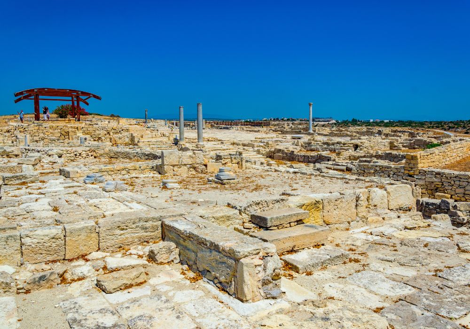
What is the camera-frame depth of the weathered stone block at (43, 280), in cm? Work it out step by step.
Edges: (23, 285), (59, 279)
Real size parallel to the image plane ≈ 40.1 cm
Apparent size = sqrt((59 - 23)^2 + (285 - 279)^2) = 36 px
Focal length ≈ 360 px
Depth = focal length * real size / apparent size = 360 * 40.1 / 36 = 401.0 cm
